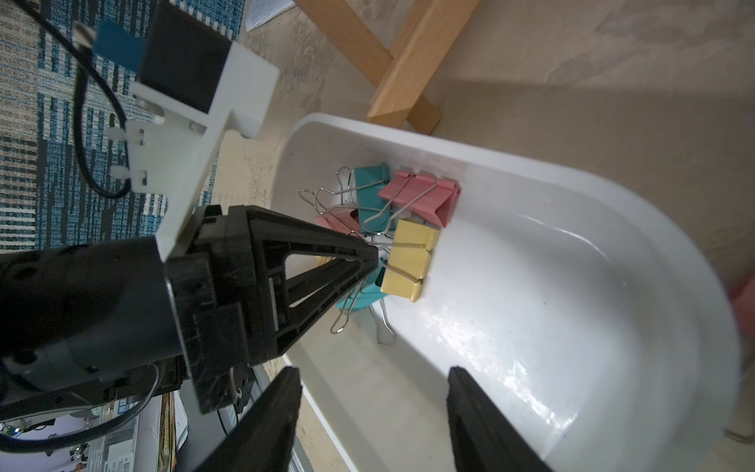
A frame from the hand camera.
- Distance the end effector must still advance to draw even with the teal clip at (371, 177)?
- 5.6in
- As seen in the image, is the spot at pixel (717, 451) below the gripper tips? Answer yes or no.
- Yes
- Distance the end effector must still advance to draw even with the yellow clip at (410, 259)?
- 3.8in
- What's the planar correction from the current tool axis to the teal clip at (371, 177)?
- 0.1in left, 1.2in up
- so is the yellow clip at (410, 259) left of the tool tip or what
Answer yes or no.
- No
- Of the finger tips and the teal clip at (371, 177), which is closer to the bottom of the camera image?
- The finger tips
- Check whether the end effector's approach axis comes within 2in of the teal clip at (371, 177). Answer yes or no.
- Yes
